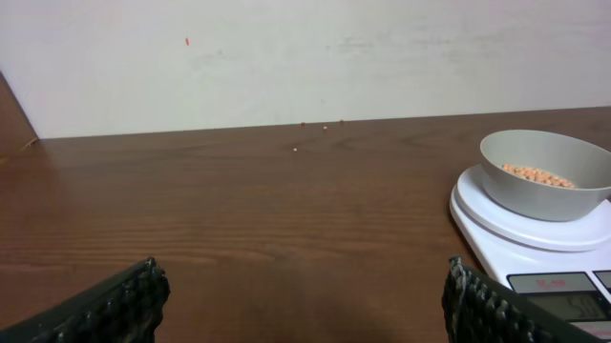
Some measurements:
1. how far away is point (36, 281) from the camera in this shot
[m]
0.31
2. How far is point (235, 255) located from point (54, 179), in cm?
37
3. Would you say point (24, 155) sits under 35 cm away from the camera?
No.
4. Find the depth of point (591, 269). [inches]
10
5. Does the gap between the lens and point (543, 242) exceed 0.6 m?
No.
